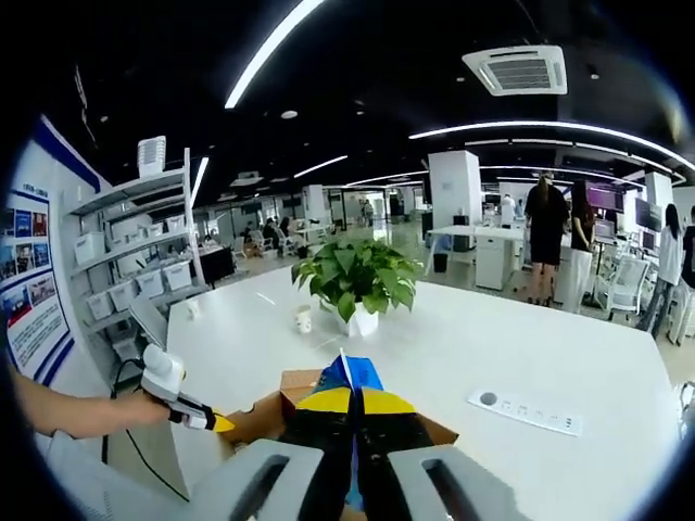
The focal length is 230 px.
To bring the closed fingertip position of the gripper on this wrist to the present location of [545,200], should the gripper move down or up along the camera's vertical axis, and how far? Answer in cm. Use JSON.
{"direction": "up", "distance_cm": 93.3}

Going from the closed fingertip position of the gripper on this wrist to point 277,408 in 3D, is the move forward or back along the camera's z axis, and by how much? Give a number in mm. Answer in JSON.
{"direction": "forward", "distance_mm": 250}

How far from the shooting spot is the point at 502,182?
504.2 cm

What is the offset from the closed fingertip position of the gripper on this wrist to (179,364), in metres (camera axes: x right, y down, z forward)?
(-0.289, 0.077, 0.138)

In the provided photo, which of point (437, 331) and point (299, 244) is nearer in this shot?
point (437, 331)

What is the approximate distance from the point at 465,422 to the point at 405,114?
4106mm

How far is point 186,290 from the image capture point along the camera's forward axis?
1662mm

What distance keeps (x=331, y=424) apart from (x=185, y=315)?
132.3cm

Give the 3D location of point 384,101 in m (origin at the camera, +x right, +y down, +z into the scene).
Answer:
(0.421, -2.623, 2.610)

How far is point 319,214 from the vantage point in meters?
5.71

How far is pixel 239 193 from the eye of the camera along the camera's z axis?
211.11 inches

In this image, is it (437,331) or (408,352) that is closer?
(408,352)

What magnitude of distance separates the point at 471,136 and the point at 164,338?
5.91m

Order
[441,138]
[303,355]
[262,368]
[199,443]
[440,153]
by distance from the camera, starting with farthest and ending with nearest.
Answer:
[440,153]
[441,138]
[303,355]
[262,368]
[199,443]

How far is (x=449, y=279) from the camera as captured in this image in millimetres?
3462

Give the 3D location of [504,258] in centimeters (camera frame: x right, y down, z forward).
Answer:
(203.6, -29.2, 268.9)

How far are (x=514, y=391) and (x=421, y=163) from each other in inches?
244.80

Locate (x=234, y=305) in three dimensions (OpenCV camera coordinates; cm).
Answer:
(-64.5, 13.5, 109.1)

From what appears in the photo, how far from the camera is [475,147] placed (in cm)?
448.3

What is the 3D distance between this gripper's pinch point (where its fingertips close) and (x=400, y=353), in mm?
530

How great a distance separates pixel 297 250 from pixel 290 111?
3649 mm

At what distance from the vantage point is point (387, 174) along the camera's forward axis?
543.0cm

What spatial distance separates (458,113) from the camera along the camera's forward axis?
9.221 ft

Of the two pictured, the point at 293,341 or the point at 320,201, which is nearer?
the point at 293,341

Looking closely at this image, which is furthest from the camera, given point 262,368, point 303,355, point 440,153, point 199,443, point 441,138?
point 440,153

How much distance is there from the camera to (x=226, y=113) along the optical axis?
2.13 m

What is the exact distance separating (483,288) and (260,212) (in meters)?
5.64
